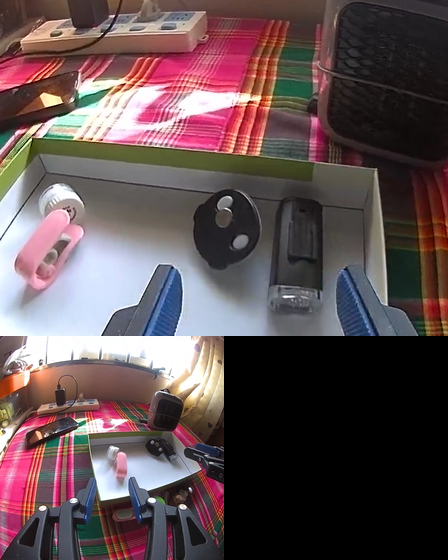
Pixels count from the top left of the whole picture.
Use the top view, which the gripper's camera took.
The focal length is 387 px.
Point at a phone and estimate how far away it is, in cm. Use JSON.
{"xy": [15, 104], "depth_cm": 33.2}
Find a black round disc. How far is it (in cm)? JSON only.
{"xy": [228, 226], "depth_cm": 20.7}
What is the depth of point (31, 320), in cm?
18.0
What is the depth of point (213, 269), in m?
0.209
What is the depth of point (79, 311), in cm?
18.7
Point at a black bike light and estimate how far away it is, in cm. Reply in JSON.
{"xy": [298, 254], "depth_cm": 18.9}
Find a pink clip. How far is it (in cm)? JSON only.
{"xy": [49, 253], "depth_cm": 19.9}
